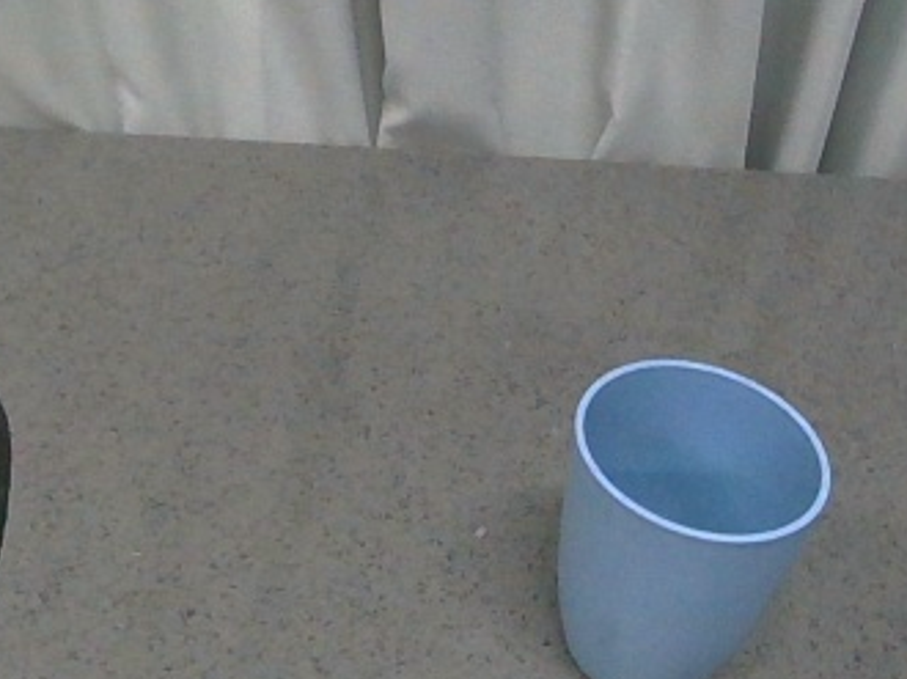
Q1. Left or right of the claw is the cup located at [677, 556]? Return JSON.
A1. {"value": "right"}

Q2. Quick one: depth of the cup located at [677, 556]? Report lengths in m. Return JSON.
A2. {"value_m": 0.318}

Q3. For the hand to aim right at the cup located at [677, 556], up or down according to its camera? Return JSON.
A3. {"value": "down"}

